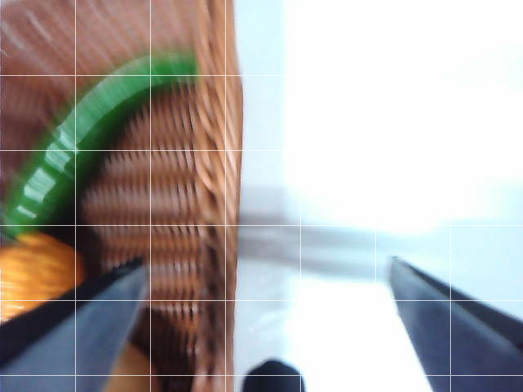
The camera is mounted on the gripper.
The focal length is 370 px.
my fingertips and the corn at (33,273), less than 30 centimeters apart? Yes
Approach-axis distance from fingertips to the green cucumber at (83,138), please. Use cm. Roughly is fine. 10 centimeters
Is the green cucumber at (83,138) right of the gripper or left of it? Left
